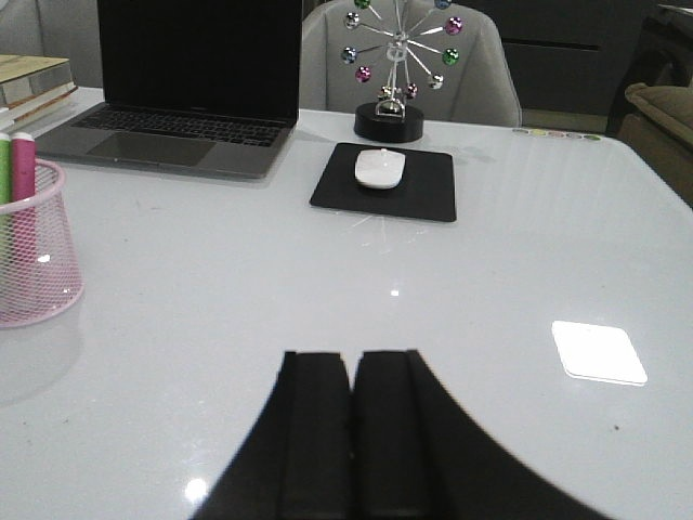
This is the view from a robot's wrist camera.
**Say the depth of the spot at (667, 468).**
Approx. 32 centimetres.

**Say the depth of the spot at (96, 359).**
Approx. 37 centimetres.

**Say the depth of the spot at (631, 129).**
Approx. 155 centimetres.

**Say the depth of the spot at (585, 173).**
Approx. 72 centimetres.

**Say the depth of the spot at (303, 117).**
Approx. 85 centimetres.

**Say the depth of the spot at (450, 340).**
Approx. 41 centimetres.

**What's the camera's distance to the spot at (257, 100)?**
Approx. 80 centimetres.

**Measure how far the spot at (585, 173) and the spot at (96, 359) are from each other.**
Approx. 63 centimetres.

